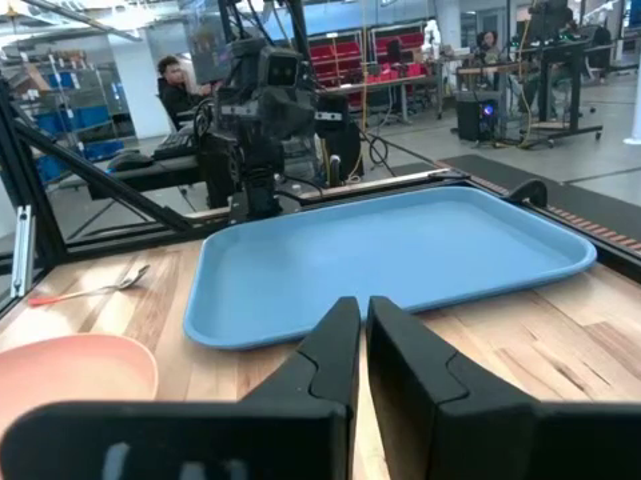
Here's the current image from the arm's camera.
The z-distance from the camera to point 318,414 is 36 millimeters.
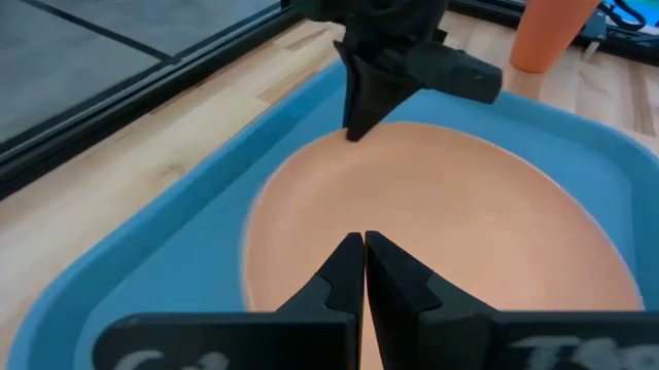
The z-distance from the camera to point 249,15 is 2316 millimeters.
